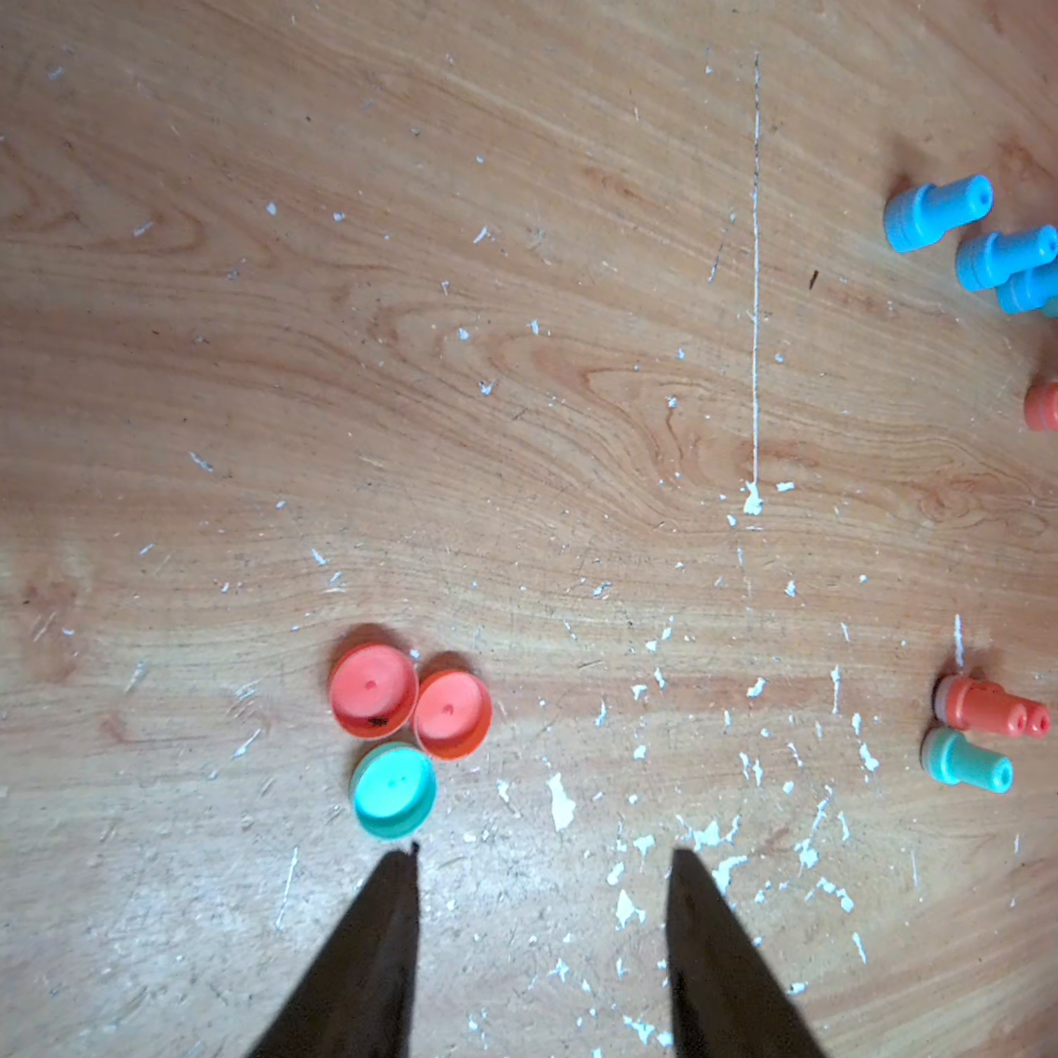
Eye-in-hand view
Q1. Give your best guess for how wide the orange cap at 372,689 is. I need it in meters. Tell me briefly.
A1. The real width of the orange cap at 372,689 is roughly 0.026 m.

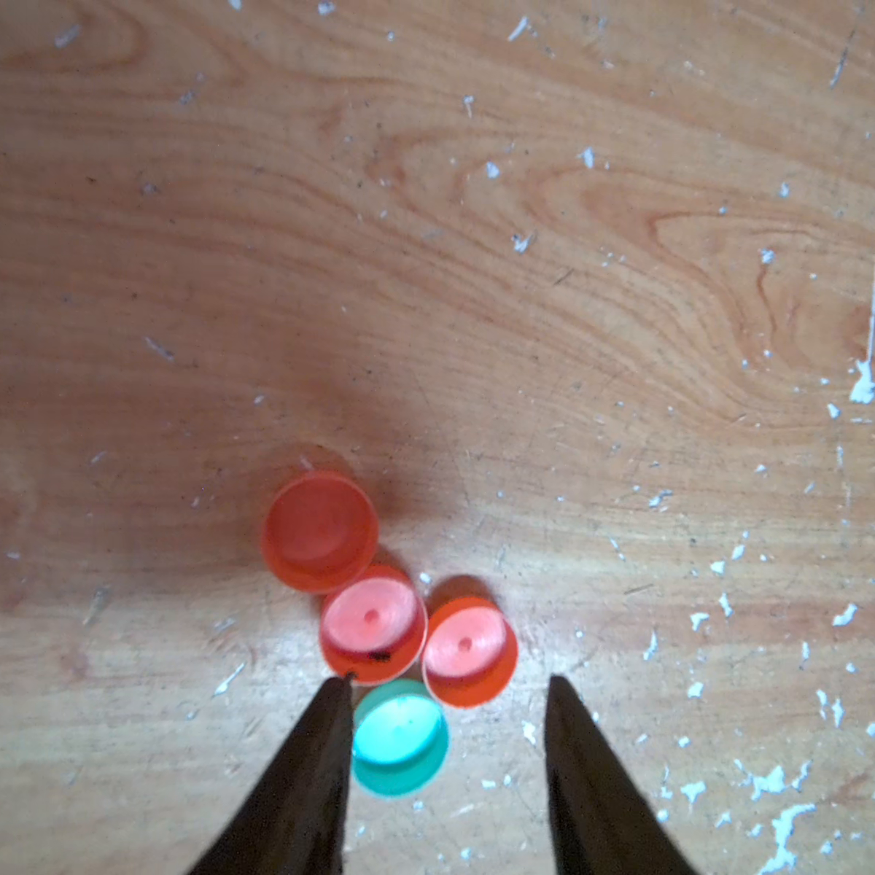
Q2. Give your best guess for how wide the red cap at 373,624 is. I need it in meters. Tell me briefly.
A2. The real width of the red cap at 373,624 is roughly 0.027 m.

